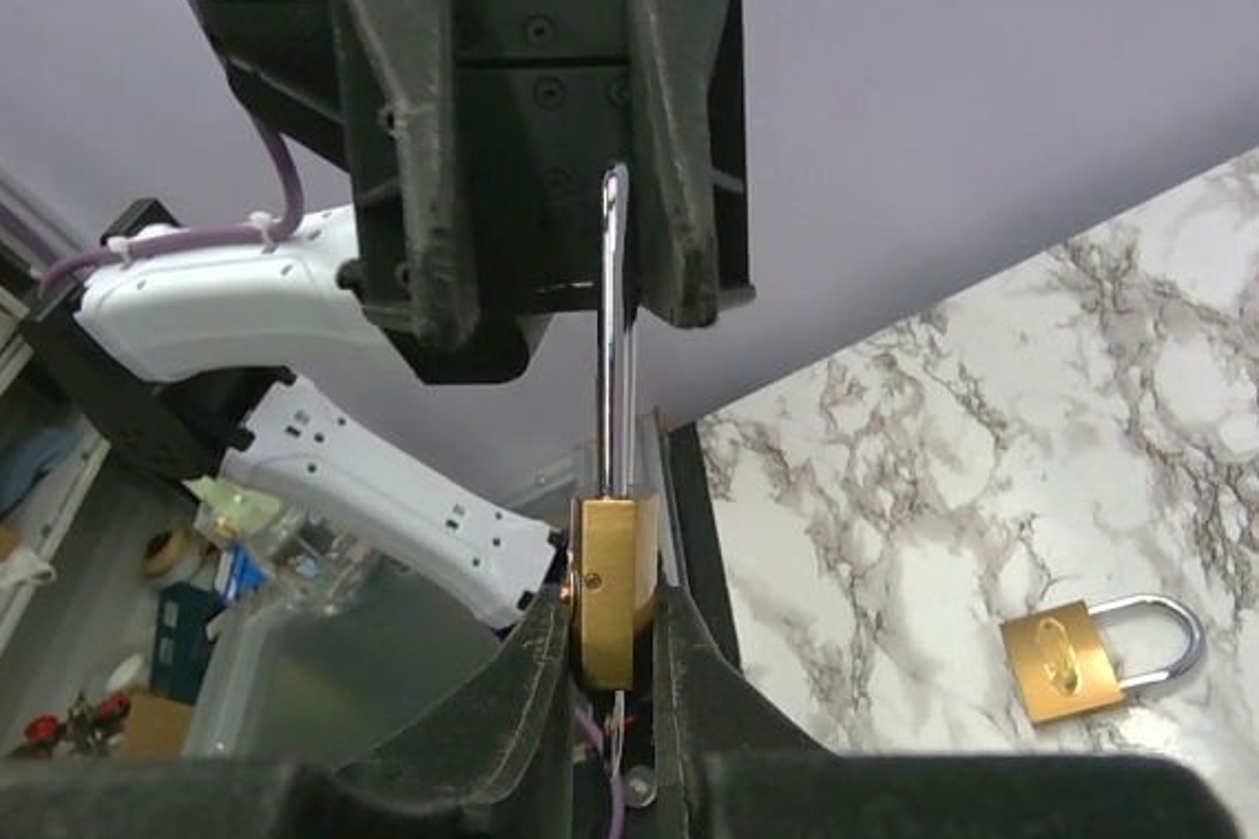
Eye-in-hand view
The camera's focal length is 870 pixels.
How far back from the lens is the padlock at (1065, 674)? It's roughly 19.0 in from the lens.
